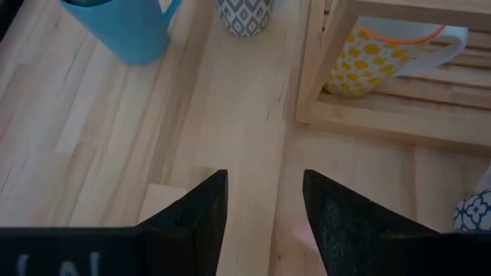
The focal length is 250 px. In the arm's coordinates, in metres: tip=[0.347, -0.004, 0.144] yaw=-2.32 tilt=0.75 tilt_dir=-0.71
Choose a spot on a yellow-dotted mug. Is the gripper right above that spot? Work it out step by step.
Yellow-dotted mug: at (382, 53)
Spot straight below the gripper: (264, 218)
Gap right in the image ≈ 0.091 m
Gap up in the image ≈ 0.109 m
Image right, in the arm's axes = (cos(yaw), sin(yaw)) = (cos(-2.32), sin(-2.32)) = (-0.681, -0.732)
Image up, in the arm's axes = (-sin(yaw), cos(yaw)) = (0.732, -0.681)
Move = gap right · image right + gap up · image up = 0.091 · (-0.681, -0.732) + 0.109 · (0.732, -0.681) = (0.018, -0.141) m
Target = tip + move = (0.347, -0.004) + (0.018, -0.141) = (0.365, -0.145) m
Distance to move = √(0.018² + (-0.141)²) = 0.142 m
Lined up (within 0.02 m)? 0.142 ≥ 0.02, so no
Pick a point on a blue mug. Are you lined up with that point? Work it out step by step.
Blue mug: at (128, 23)
Spot straight below the gripper: (264, 218)
Gap right in the image ≈ -0.129 m
Gap up in the image ≈ 0.172 m
Image right, in the arm's axes = (cos(yaw), sin(yaw)) = (cos(-2.32), sin(-2.32)) = (-0.681, -0.732)
Image up, in the arm's axes = (-sin(yaw), cos(yaw)) = (0.732, -0.681)
Move = gap right · image right + gap up · image up = -0.129 · (-0.681, -0.732) + 0.172 · (0.732, -0.681) = (0.214, -0.023) m
Target = tip + move = (0.347, -0.004) + (0.214, -0.023) = (0.561, -0.027) m
Distance to move = √(0.214² + (-0.023)²) = 0.215 m
Lined up (within 0.02 m)? 0.215 ≥ 0.02, so no
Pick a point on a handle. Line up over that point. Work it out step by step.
Handle: at (430, 60)
Spot straight below the gripper: (264, 218)
Gap right in the image ≈ 0.147 m
Gap up in the image ≈ 0.121 m
Image right, in the arm's axes = (cos(yaw), sin(yaw)) = (cos(-2.32), sin(-2.32)) = (-0.681, -0.732)
Image up, in the arm's axes = (-sin(yaw), cos(yaw)) = (0.732, -0.681)
Move = gap right · image right + gap up · image up = 0.147 · (-0.681, -0.732) + 0.121 · (0.732, -0.681) = (-0.012, -0.190) m
Target = tip + move = (0.347, -0.004) + (-0.012, -0.190) = (0.335, -0.194) m
Distance to move = √((-0.012)² + (-0.190)²) = 0.190 m
Already lined up (within 0.02 m)? 0.190 ≥ 0.02, so no
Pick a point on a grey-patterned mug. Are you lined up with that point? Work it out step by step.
Grey-patterned mug: at (244, 14)
Spot straight below the gripper: (264, 218)
Gap right in the image ≈ -0.018 m
Gap up in the image ≈ 0.215 m
Image right, in the arm's axes = (cos(yaw), sin(yaw)) = (cos(-2.32), sin(-2.32)) = (-0.681, -0.732)
Image up, in the arm's axes = (-sin(yaw), cos(yaw)) = (0.732, -0.681)
Move = gap right · image right + gap up · image up = -0.018 · (-0.681, -0.732) + 0.215 · (0.732, -0.681) = (0.170, -0.133) m
Target = tip + move = (0.347, -0.004) + (0.170, -0.133) = (0.517, -0.137) m
Distance to move = √(0.170² + (-0.133)²) = 0.216 m
Lined up (within 0.02 m)? 0.216 ≥ 0.02, so no
